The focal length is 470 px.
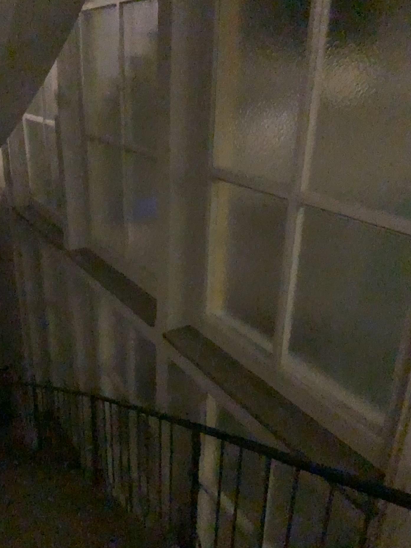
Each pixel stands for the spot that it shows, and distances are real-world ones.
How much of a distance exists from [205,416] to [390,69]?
229 centimetres

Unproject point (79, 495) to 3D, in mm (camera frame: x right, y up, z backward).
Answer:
(-1002, -1763, -3780)

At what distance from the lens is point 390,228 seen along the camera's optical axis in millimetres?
1669

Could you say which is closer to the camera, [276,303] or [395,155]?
[395,155]

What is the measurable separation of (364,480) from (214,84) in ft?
6.28

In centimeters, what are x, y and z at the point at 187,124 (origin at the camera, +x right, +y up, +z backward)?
(-9, 79, -248)

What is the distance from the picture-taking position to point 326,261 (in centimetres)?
197

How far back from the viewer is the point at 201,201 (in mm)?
2654

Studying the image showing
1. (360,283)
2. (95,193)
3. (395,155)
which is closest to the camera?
(395,155)

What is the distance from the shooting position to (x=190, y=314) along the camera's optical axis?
291 centimetres

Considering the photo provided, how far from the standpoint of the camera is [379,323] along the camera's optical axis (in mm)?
1795

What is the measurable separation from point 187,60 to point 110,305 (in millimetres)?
2400

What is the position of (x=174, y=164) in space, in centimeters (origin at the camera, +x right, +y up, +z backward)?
(-17, 60, -257)

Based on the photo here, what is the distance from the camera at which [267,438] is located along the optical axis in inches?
86.8

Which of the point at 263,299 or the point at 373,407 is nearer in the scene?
the point at 373,407

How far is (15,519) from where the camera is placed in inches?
139

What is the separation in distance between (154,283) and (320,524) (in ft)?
5.16

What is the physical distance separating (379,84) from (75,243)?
317 cm

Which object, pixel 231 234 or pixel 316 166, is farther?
pixel 231 234

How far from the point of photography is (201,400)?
10.1ft

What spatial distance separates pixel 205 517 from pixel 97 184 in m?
2.59

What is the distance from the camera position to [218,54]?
229cm

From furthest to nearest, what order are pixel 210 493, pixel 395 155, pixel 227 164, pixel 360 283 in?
pixel 210 493, pixel 227 164, pixel 360 283, pixel 395 155
